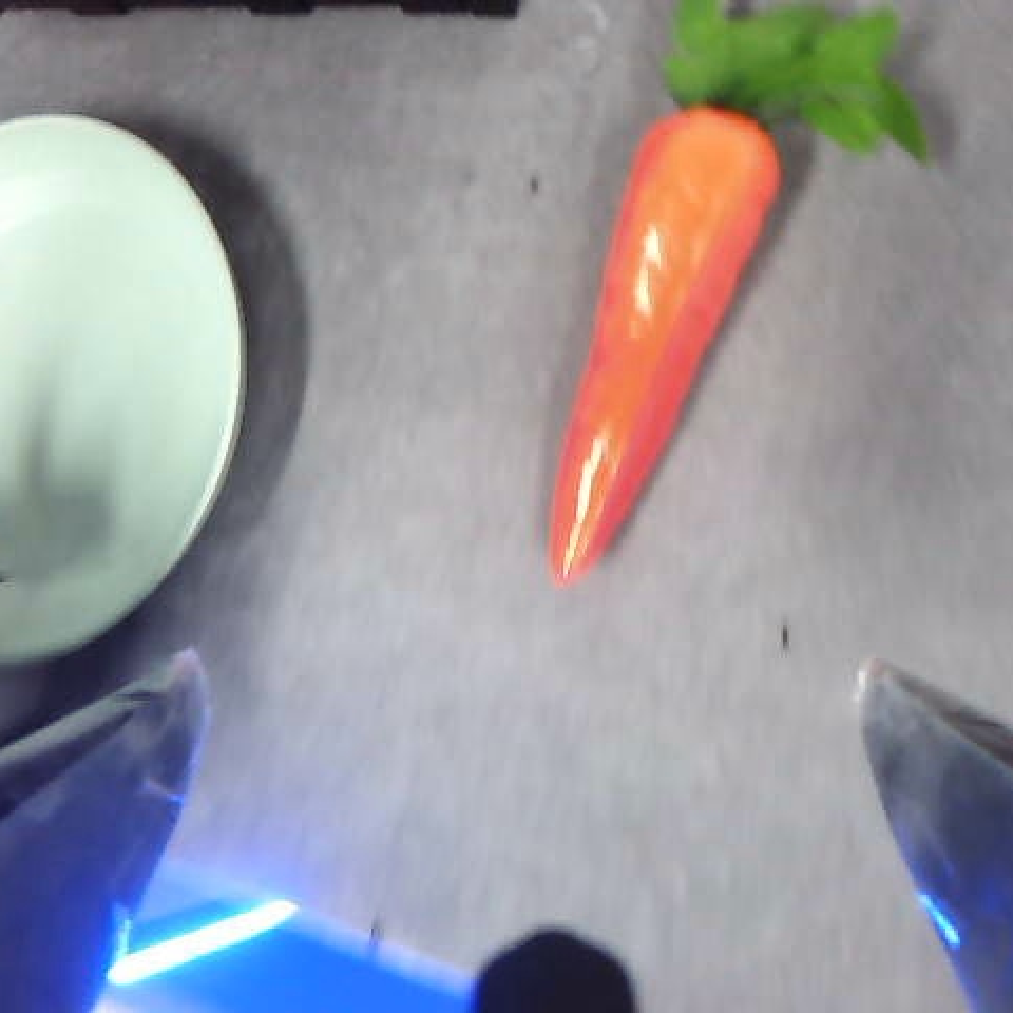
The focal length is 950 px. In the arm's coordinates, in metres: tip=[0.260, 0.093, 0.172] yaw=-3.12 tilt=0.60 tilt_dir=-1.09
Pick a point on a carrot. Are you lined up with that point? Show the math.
Carrot: pixel (659, 319)
Spot straight below the gripper: (692, 672)
Error right in the picture ≈ -0.003 m
Error up in the picture ≈ 0.100 m
Picture right, in the arm's axes = (cos(yaw), sin(yaw)) = (cos(-3.12), sin(-3.12)) = (-1.000, -0.022)
Picture up, in the arm's axes = (-sin(yaw), cos(yaw)) = (0.022, -1.000)
Move = error right * picture right + error up * picture up = -0.003 * (-1.000, -0.022) + 0.100 * (0.022, -1.000) = (0.005, -0.100) m
Target = tip + move = (0.260, 0.093) + (0.005, -0.100) = (0.265, -0.007) m
Distance to move = sqrt(0.005^2 + (-0.100)^2) = 0.100 m
Lined up (within 0.02 m)? 0.100 >= 0.02, so no
